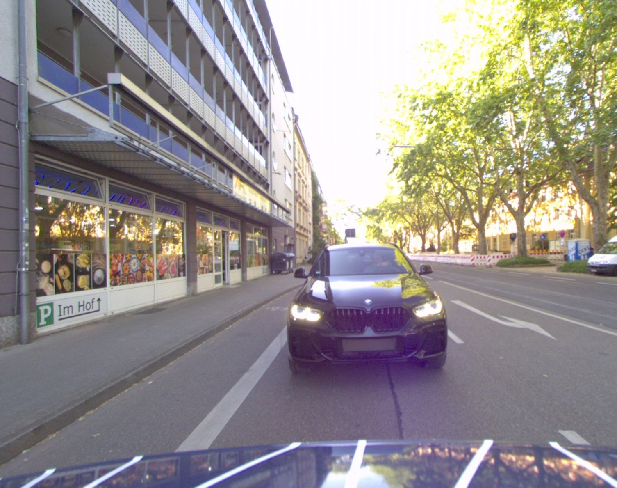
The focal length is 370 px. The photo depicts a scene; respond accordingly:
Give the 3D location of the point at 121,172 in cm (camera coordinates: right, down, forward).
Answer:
(-367, -144, 827)

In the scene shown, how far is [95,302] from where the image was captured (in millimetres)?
8284

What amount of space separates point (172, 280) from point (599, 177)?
25.3 m

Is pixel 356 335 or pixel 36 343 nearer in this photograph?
pixel 356 335

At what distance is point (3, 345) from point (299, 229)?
34.7 meters

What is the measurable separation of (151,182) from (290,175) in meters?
24.4

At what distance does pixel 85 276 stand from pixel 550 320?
9875mm

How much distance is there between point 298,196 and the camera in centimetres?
3896

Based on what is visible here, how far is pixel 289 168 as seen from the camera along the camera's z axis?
34.0m

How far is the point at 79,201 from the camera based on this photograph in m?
9.31

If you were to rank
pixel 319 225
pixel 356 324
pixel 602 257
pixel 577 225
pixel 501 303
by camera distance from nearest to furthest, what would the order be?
pixel 356 324 → pixel 501 303 → pixel 602 257 → pixel 577 225 → pixel 319 225

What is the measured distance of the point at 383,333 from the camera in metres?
4.01

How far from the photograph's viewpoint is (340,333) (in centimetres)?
403

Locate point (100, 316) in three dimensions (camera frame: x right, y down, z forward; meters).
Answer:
(-4.18, 1.51, 8.43)

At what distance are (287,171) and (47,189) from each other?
25.4m

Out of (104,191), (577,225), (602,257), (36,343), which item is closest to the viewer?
(36,343)

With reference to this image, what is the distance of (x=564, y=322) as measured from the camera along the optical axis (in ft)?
24.4

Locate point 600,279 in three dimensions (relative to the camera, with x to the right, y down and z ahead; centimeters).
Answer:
(1558, 187, 1766)

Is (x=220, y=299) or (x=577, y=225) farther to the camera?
(x=577, y=225)

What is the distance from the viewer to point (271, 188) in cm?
2555

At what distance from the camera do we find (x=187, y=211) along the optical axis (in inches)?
495

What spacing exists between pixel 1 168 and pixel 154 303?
16.8ft

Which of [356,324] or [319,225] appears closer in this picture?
[356,324]
